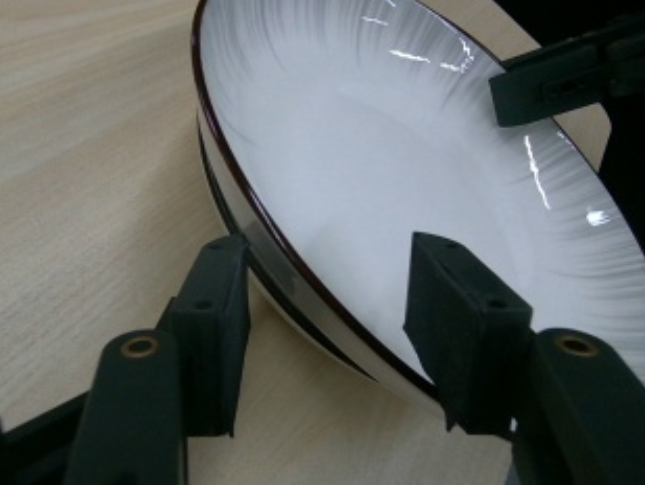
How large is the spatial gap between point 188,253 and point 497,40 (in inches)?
11.96

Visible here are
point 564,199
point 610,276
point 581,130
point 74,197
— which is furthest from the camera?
point 581,130

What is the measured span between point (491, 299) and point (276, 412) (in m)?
0.091

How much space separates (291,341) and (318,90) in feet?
0.345

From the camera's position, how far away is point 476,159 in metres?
0.221

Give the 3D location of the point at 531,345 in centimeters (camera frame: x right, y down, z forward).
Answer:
(3.2, 1.6, 7.2)

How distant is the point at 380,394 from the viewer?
163 mm

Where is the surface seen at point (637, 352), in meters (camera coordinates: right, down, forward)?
(0.109, 0.038, 0.163)

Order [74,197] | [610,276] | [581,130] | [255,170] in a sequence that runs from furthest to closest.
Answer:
[581,130] → [610,276] → [255,170] → [74,197]

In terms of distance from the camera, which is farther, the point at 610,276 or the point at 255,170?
the point at 610,276

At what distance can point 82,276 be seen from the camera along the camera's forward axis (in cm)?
13.1

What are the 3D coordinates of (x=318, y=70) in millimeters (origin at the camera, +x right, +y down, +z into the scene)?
(-2, -73, 192)

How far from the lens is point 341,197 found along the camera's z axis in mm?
178

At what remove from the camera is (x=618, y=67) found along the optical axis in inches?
7.29

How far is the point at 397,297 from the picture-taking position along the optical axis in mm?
169

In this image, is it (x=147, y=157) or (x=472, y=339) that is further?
(x=147, y=157)

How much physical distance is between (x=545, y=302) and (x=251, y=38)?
155 millimetres

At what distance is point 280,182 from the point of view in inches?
6.50

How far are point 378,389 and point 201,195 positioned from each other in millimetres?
95

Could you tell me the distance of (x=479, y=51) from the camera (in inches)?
8.51

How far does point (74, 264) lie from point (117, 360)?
0.273 feet

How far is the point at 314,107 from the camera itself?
189 mm

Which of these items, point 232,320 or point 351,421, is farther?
point 351,421
